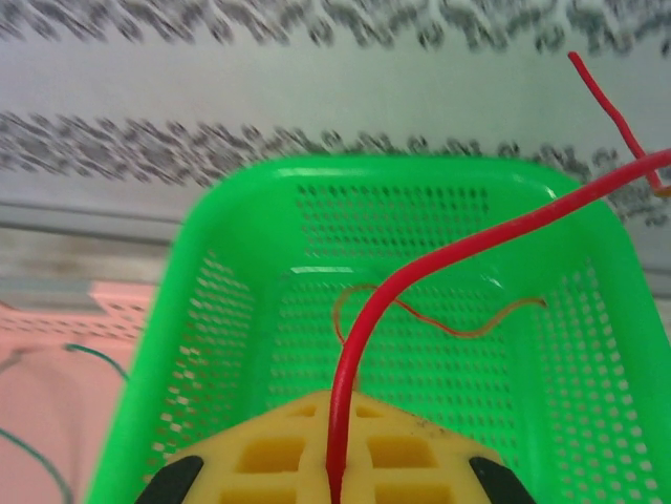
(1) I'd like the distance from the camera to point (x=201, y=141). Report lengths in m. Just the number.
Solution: 0.32
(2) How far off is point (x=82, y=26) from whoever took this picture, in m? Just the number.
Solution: 0.25
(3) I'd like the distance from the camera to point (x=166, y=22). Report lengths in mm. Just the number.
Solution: 239
